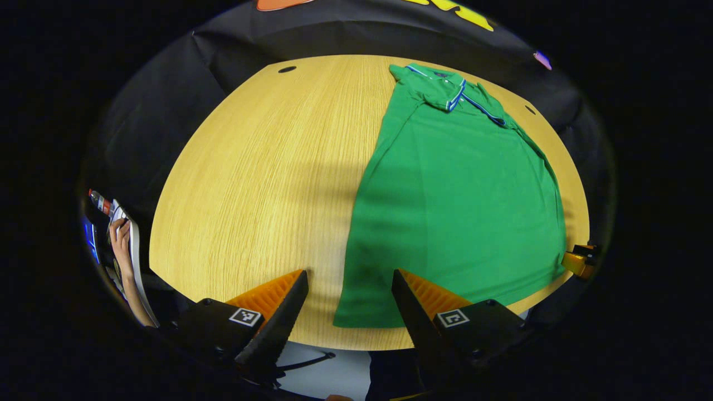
Looking through the camera, the spot at (320, 303) is about 6 inches away.
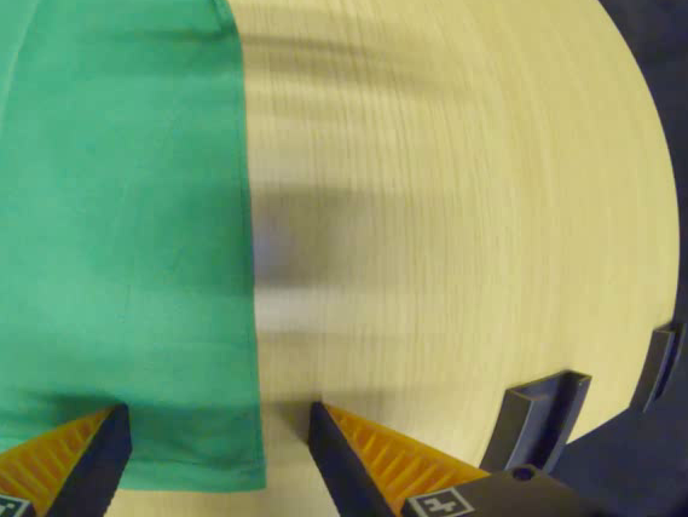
Looking through the camera, the spot at (105, 253) is about 4 inches away.
